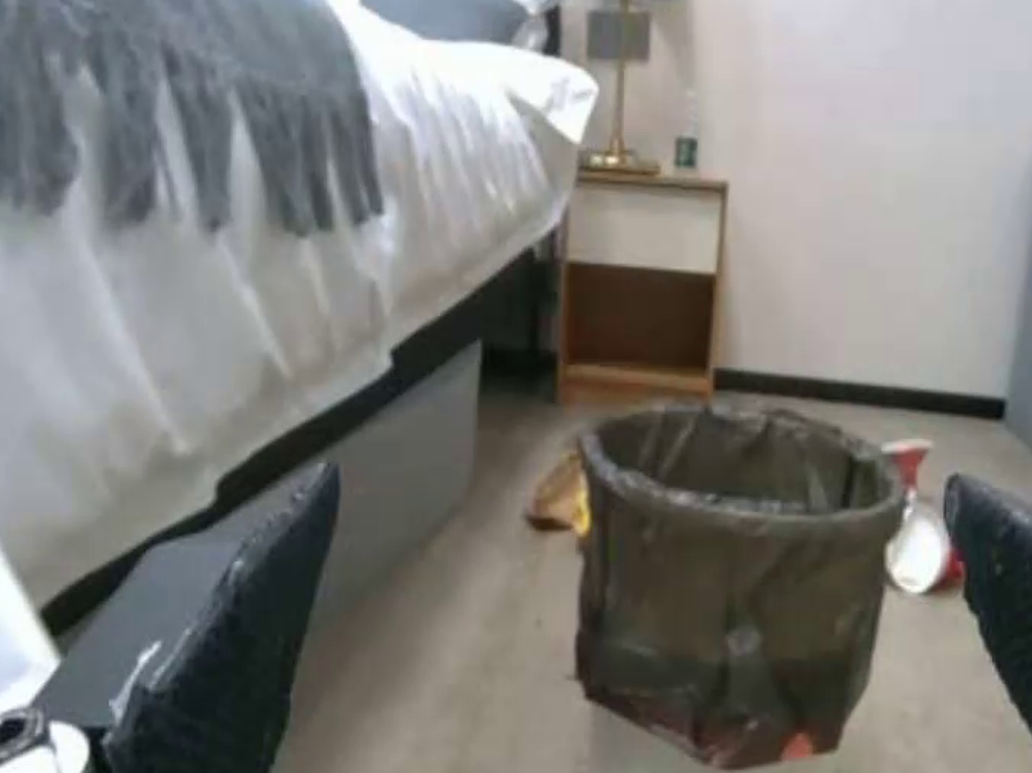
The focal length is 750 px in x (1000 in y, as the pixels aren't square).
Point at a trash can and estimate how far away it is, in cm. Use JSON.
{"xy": [742, 523], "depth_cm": 48.1}
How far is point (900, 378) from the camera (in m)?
2.004
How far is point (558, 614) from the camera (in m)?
0.952
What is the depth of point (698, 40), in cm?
187.3
